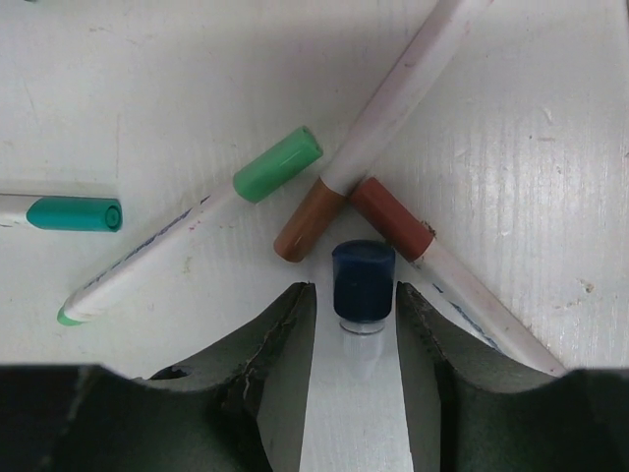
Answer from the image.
front-most of the blue-capped marker at pixel (363,281), the teal-capped marker at pixel (74,212):
the blue-capped marker
estimated depth of the point at (202,258):
16.8 centimetres
distance the teal-capped marker at pixel (74,212) to the point at (37,149):
3.1 centimetres
the point at (410,211) to the point at (124,428) depth separation:
10.9 centimetres
